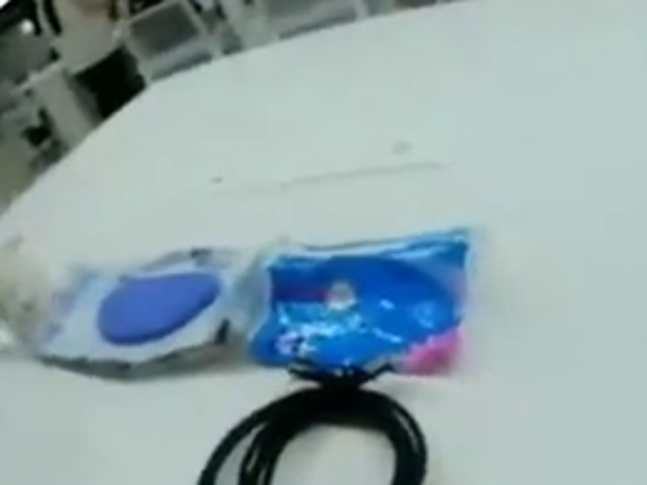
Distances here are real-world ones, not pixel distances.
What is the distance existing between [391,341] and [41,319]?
30.6 cm

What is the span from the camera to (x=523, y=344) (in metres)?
0.262

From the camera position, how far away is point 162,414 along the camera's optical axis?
29.8 cm

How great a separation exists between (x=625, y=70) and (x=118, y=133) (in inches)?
33.37

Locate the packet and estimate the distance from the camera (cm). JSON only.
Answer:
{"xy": [272, 302], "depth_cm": 32.3}

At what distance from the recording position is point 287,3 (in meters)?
2.377

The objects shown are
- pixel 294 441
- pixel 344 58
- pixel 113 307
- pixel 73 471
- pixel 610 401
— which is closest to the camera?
pixel 610 401

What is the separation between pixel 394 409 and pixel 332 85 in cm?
54.1

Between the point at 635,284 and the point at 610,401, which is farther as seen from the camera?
the point at 635,284

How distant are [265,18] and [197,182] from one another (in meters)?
2.108

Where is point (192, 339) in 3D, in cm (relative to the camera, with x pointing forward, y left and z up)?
(32.4, 8.2, -6.2)

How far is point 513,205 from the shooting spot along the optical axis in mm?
359

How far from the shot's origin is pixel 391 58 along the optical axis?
0.713 meters

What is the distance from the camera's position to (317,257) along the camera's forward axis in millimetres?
330

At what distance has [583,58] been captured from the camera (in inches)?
20.75

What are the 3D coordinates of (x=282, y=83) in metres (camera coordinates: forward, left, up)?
(0.781, 0.055, 0.244)

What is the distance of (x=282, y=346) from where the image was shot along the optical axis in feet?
1.003

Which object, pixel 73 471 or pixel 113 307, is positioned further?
pixel 113 307
